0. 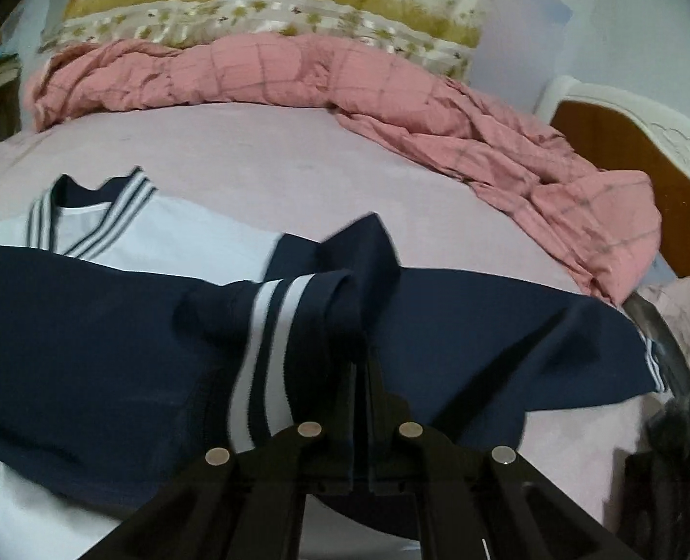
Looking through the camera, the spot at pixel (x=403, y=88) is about 52.1 centimeters away.
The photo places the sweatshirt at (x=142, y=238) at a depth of 21.6 centimeters.
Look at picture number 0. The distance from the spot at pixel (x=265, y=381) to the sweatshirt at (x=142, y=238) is 18.8 centimeters.
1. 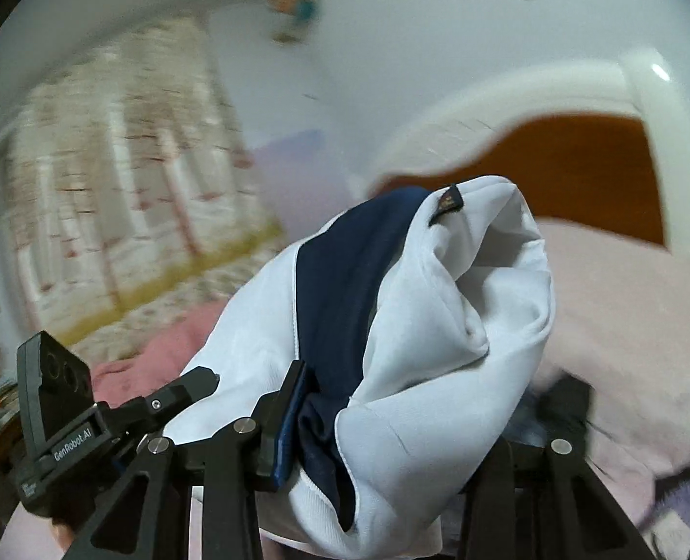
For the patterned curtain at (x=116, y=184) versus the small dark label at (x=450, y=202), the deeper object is the patterned curtain.
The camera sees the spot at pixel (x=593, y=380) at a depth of 21.2 centimeters.
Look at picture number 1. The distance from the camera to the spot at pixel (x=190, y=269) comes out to 122.7 centimeters.
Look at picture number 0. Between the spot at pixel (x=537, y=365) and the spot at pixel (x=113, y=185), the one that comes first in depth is the spot at pixel (x=537, y=365).
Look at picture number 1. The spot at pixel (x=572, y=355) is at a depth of 25.2 centimeters.
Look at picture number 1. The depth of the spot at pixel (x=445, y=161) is 84.0 centimeters.
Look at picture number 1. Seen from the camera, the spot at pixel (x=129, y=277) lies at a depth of 109.4 centimeters.
